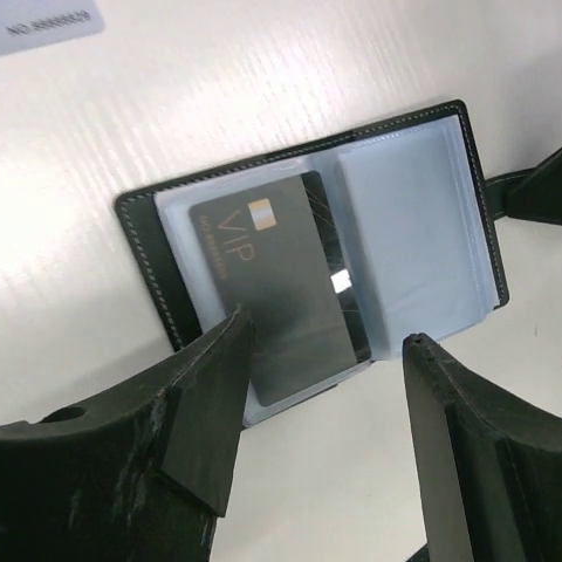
Q: the black VIP card at (268,237) how wide
(in cm)
A: 5.2 cm.
Q: Depth of the thin pale card at (6,26) from the viewer? (in cm)
A: 14.6 cm.
Q: The black VIP card at (268,237) length? (in cm)
A: 8.4 cm.
